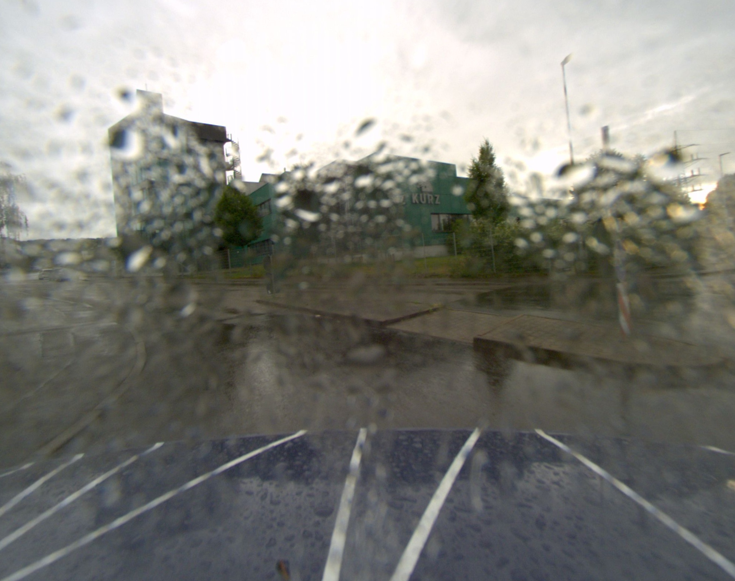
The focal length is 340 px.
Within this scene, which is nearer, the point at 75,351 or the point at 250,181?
the point at 75,351

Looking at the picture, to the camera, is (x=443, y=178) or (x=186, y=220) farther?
(x=186, y=220)

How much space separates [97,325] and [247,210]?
22681mm

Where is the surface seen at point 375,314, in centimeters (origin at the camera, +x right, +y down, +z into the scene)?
(20, 58, 860)

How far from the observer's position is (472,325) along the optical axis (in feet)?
24.1

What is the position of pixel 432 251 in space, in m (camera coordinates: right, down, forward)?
(5.08, -3.07, 26.55)

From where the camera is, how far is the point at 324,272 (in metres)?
19.8

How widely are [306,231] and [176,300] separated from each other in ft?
34.6

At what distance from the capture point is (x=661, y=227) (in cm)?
1952

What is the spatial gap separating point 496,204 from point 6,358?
61.8ft

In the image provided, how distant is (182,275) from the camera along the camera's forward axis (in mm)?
32102

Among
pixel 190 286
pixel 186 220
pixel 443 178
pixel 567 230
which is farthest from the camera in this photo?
pixel 186 220

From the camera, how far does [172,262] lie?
30813mm

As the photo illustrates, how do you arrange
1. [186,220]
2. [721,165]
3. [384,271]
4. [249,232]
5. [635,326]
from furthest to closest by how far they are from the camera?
[186,220] → [721,165] → [249,232] → [384,271] → [635,326]

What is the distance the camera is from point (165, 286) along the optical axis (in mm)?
23881

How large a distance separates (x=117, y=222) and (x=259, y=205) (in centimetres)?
3111

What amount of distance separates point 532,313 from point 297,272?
1318 cm

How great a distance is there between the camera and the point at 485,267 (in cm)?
1842

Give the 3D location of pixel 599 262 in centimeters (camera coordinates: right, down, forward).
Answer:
(1172, -147, 1726)

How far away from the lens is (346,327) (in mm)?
7766

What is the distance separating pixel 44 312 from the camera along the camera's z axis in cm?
1106

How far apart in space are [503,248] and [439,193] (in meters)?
11.9

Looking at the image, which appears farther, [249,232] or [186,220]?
[186,220]
